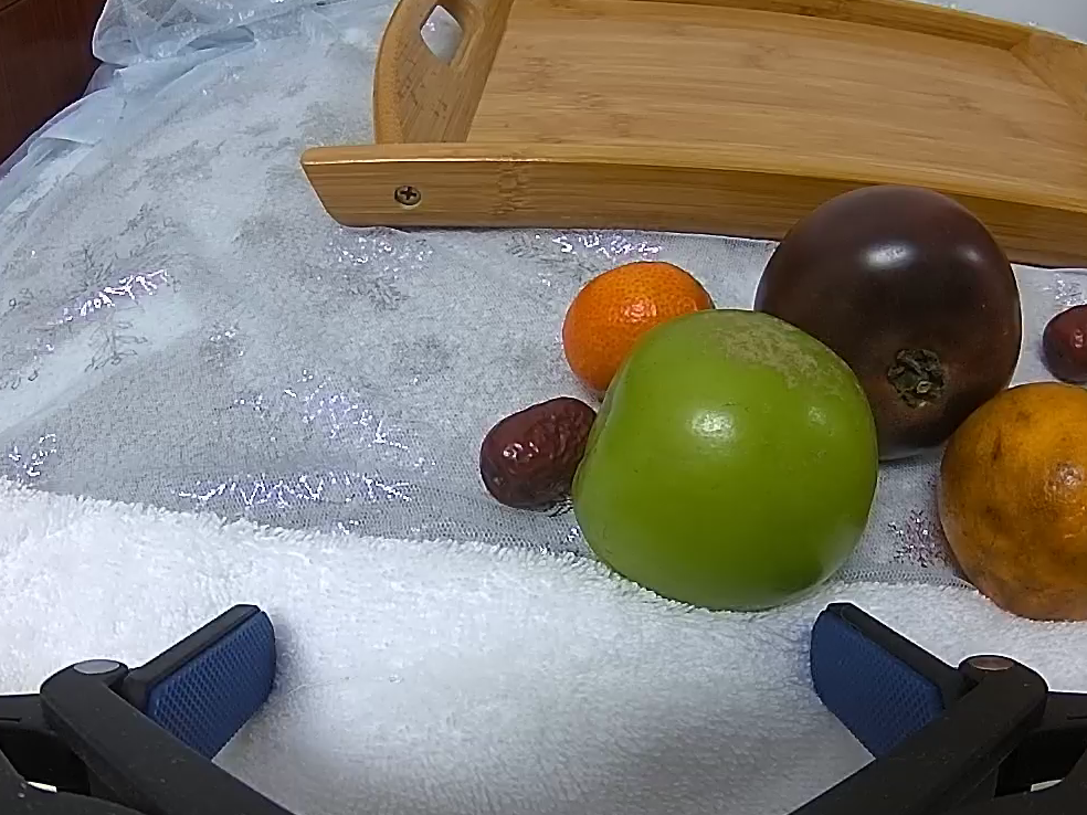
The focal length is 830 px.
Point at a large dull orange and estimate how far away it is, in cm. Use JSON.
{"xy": [1046, 476], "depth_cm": 13.9}
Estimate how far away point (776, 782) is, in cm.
13.0
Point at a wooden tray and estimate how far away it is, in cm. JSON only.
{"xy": [592, 97], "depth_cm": 30.9}
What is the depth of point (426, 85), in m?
0.277
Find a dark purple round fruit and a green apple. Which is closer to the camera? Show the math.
Dark purple round fruit: pixel (893, 277), depth ≈ 16.2 cm
Green apple: pixel (727, 476), depth ≈ 13.3 cm
Depths: 13.3 < 16.2
Closer to the camera: green apple
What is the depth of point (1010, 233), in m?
0.234
